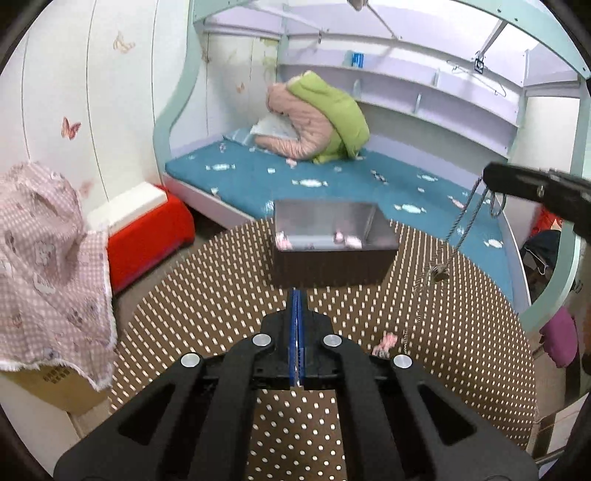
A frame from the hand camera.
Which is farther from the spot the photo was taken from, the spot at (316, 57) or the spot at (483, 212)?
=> spot at (316, 57)
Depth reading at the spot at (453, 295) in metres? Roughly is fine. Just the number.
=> 0.3
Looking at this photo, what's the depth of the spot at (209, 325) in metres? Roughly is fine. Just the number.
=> 0.2
